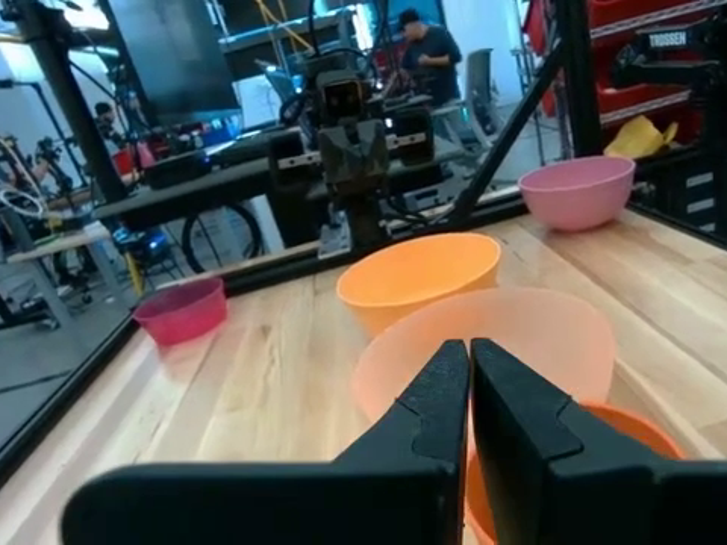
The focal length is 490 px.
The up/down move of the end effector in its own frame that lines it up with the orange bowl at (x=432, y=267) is 123 mm down.
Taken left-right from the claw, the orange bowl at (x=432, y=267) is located 4 mm to the left.
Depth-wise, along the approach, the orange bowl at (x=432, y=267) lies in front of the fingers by 431 mm.
